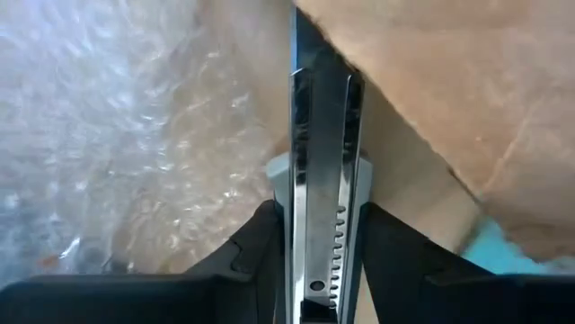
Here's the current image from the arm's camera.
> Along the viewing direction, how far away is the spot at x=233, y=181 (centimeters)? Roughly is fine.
Around 11 cm
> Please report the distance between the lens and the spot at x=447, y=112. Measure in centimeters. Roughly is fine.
Around 10 cm
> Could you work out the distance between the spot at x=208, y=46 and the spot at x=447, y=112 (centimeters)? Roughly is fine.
Around 8 cm
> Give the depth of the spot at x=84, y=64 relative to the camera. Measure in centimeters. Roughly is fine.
Around 10 cm
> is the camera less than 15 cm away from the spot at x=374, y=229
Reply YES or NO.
YES
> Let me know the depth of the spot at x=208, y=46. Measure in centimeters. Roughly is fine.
Around 9 cm
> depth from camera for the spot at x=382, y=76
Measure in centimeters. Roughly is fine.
Around 9 cm
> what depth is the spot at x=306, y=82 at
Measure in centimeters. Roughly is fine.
Around 8 cm
